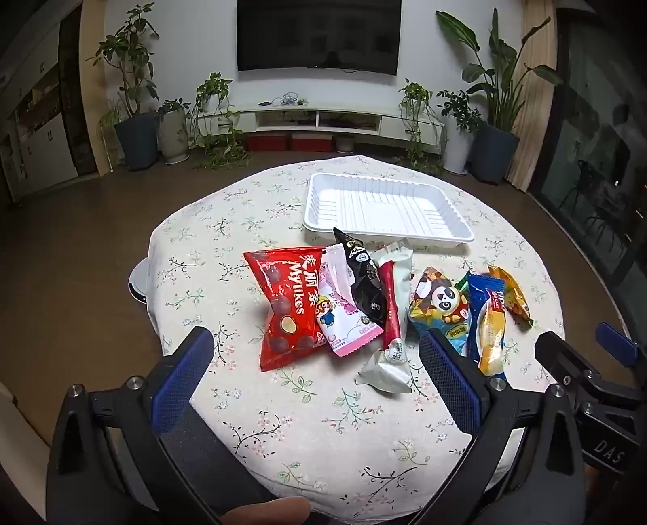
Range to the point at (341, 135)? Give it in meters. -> 1.94 m
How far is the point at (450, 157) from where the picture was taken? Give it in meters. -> 1.83 m
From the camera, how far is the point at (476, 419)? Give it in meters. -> 0.05 m
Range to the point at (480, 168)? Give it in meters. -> 1.80 m
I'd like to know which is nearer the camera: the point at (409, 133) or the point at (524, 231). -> the point at (524, 231)
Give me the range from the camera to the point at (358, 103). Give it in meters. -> 1.86 m
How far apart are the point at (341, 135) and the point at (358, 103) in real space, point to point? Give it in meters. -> 0.35 m
